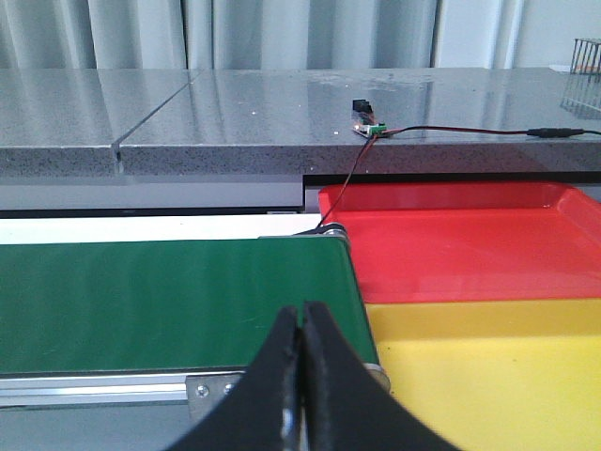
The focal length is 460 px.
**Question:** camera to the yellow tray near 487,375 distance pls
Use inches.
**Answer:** 13.2

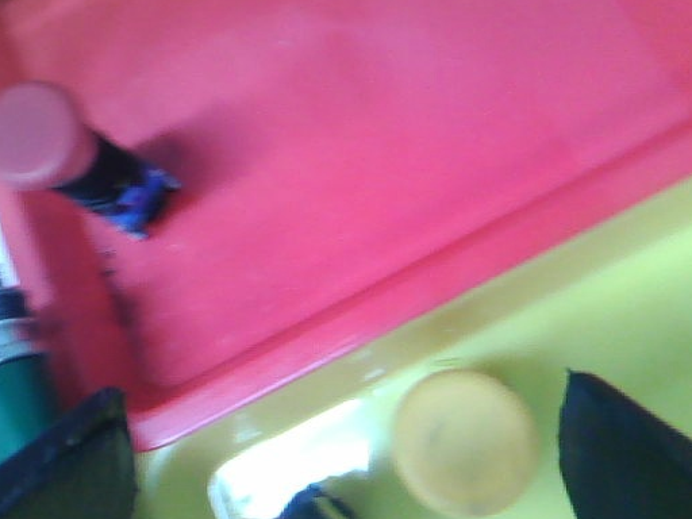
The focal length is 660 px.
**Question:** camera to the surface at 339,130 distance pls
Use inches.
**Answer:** 11.1

